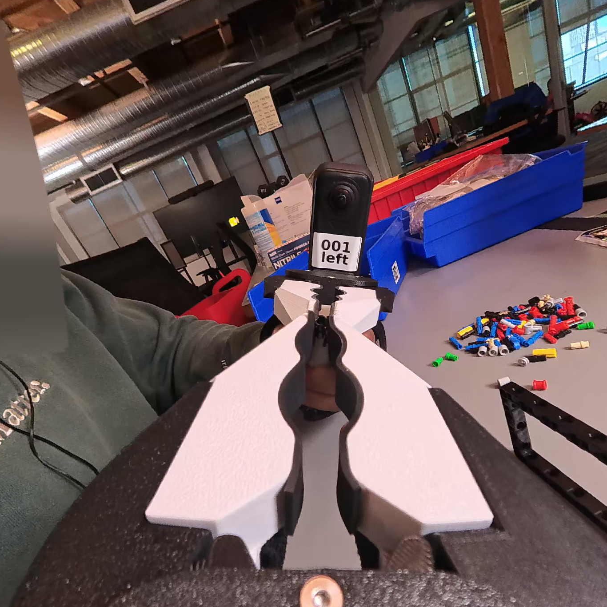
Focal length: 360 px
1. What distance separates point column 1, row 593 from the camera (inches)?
Approximately 6 inches.
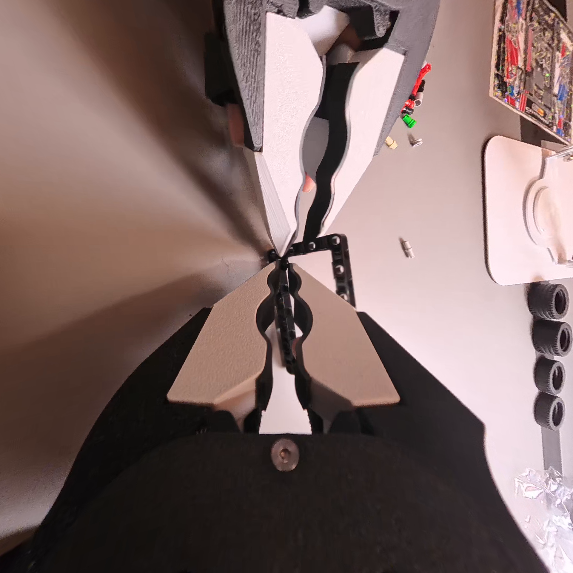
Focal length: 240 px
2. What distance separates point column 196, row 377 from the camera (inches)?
Approximately 3 inches.
